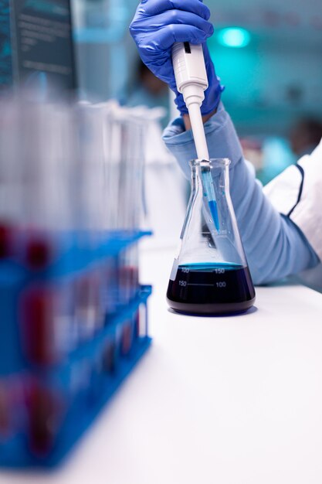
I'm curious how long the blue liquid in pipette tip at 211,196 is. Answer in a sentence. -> Along its longest axis, the blue liquid in pipette tip at 211,196 measures 59 mm.
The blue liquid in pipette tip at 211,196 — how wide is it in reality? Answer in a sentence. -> The physical width of the blue liquid in pipette tip at 211,196 comes out to 8 mm.
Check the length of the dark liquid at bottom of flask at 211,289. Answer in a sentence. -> The real-world length of the dark liquid at bottom of flask at 211,289 comes to approximately 80 mm.
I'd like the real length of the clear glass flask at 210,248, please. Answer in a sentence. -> The longest visible dimension of the clear glass flask at 210,248 is 146 mm.
